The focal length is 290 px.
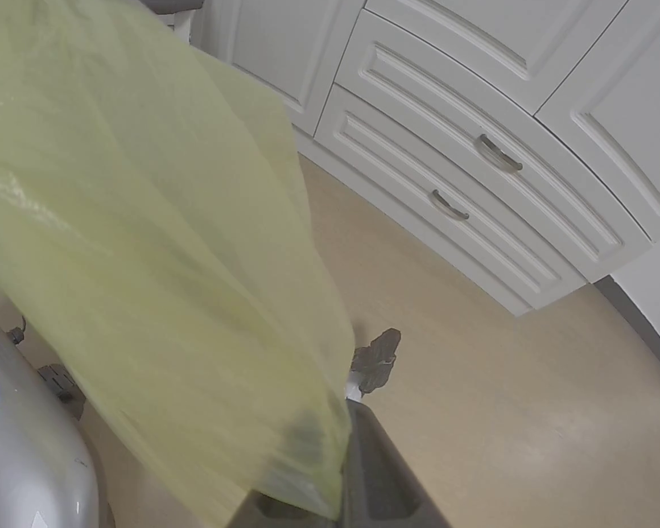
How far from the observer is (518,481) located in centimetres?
56.6

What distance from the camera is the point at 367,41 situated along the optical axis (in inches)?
20.11

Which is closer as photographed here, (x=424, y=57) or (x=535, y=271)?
(x=424, y=57)

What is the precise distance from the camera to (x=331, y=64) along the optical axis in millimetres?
586

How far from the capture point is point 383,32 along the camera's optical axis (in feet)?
1.586

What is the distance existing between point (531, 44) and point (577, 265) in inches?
19.82

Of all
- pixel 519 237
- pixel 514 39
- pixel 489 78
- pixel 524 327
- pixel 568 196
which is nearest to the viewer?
pixel 514 39

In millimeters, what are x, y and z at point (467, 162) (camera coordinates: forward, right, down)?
(584, 300, -218)

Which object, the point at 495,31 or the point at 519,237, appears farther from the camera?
the point at 519,237

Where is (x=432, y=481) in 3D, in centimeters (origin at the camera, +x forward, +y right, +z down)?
(51.5, 21.2, 45.4)

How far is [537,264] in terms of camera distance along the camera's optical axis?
65.3cm

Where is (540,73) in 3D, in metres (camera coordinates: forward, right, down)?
(0.394, 0.376, -0.335)

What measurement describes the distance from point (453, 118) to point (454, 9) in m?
0.212

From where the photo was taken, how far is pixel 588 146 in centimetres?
42.5

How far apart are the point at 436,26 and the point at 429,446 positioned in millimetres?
833

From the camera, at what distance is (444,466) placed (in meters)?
0.539

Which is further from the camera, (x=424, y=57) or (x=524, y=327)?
(x=524, y=327)

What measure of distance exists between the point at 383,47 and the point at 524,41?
10.67 inches

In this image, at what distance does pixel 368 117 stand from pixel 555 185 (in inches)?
17.15

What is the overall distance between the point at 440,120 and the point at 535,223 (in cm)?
31.8

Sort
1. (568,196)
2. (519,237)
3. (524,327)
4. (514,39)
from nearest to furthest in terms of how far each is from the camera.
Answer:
(514,39) → (568,196) → (519,237) → (524,327)

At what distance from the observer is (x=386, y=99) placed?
1.913 feet

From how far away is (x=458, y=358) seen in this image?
685 mm
